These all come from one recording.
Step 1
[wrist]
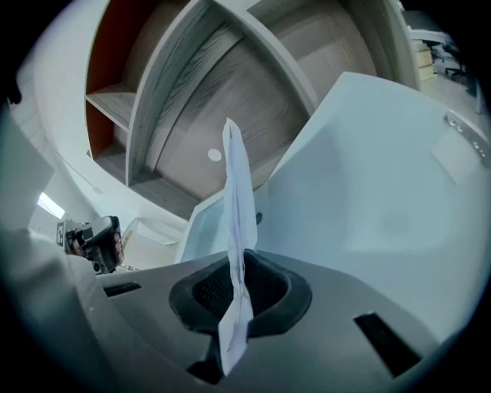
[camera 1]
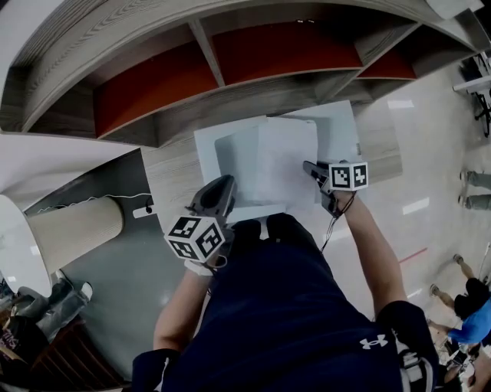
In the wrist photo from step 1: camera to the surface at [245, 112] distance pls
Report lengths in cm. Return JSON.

{"estimate_cm": 26.8}

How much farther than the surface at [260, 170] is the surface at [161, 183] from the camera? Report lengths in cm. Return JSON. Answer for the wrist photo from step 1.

{"estimate_cm": 14.4}

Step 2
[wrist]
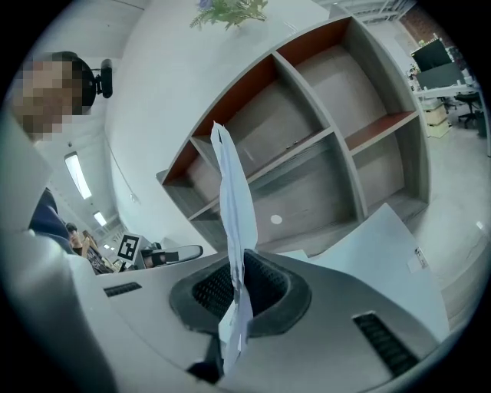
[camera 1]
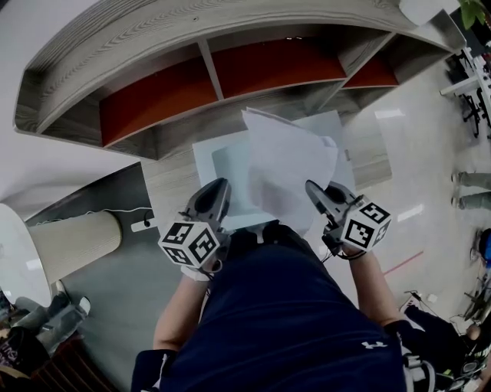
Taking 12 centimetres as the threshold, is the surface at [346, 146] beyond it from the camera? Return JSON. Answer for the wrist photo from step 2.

{"estimate": true}

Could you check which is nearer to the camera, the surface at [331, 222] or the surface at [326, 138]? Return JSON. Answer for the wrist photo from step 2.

{"estimate": "surface at [326, 138]"}

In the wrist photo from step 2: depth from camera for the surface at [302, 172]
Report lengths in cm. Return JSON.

{"estimate_cm": 36.2}

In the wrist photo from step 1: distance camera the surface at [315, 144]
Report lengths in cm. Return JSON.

{"estimate_cm": 13.3}

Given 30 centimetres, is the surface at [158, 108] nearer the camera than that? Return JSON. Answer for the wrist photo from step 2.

{"estimate": false}

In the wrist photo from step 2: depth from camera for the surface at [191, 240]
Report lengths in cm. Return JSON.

{"estimate_cm": 91.3}

